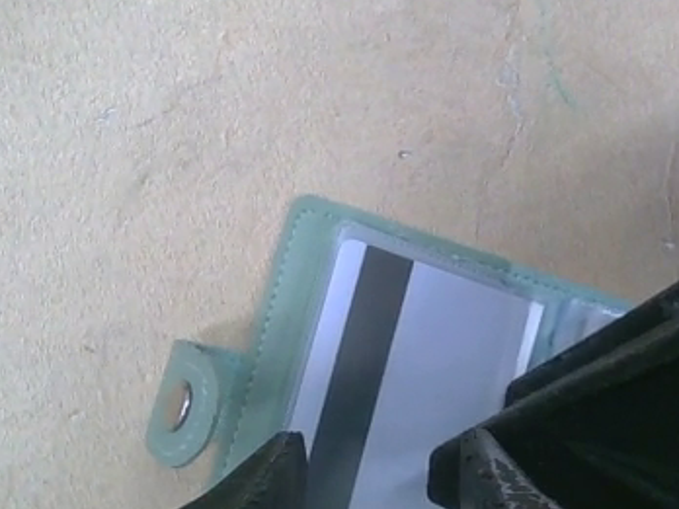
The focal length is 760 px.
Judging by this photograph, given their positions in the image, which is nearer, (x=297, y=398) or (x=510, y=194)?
(x=297, y=398)

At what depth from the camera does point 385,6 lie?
0.199 m

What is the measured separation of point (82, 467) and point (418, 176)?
0.107 metres

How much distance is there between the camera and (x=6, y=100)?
183 mm

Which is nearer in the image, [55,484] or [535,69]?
[55,484]

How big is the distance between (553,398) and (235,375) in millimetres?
81

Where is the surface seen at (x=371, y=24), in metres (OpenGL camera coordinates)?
(0.009, 0.058, -0.198)

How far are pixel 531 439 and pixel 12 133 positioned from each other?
13.4cm

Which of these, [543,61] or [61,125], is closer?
[61,125]

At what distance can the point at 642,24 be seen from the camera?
0.692 ft

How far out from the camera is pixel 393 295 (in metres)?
0.185

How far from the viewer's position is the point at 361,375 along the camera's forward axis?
182 mm

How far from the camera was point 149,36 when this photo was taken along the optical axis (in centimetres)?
19.0

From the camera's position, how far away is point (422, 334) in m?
0.185

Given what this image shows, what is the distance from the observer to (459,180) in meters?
0.198

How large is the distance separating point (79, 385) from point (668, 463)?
0.425 feet

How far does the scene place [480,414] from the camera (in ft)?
0.607

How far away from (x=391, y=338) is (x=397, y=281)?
1.4cm

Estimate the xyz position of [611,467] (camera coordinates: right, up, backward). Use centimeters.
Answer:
(4.8, -3.8, -12.7)

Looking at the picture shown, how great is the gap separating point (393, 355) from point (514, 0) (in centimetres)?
10.1

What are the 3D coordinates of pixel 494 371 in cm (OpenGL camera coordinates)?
(3.9, -2.9, -18.7)
